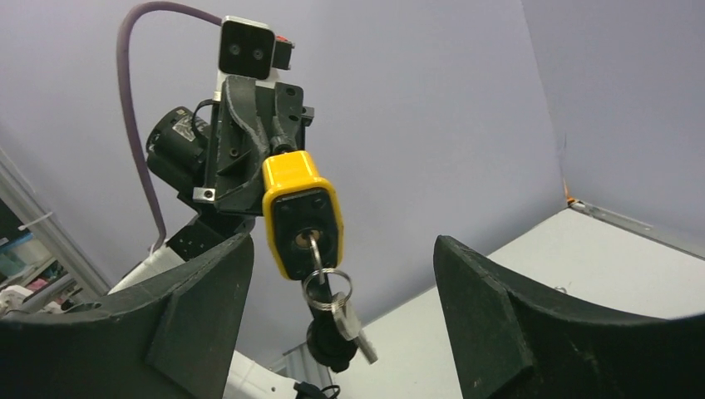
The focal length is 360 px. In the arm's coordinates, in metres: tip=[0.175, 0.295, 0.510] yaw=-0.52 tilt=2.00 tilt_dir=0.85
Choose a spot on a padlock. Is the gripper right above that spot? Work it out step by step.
Padlock: at (302, 212)
Where the gripper would land: (342, 243)
Offset right in the image ≈ -0.007 m
Offset up in the image ≈ -0.006 m (as if seen from straight overhead; perspective puts the point's pixel above the landing spot)
Image right, in the arm's axes = (cos(yaw), sin(yaw)) = (cos(-0.52), sin(-0.52)) = (0.868, -0.497)
Image up, in the arm's axes = (-sin(yaw), cos(yaw)) = (0.497, 0.868)
Move = offset right × image right + offset up × image up = -0.007 × (0.868, -0.497) + (-0.006) × (0.497, 0.868) = (-0.009, -0.002) m
Goal = tip + move = (0.175, 0.295) + (-0.009, -0.002) = (0.166, 0.293) m
Length of the move = √((-0.009)² + (-0.002)²) = 0.009 m
Lined up (within 0.02 m)? 0.009 < 0.02, so yes
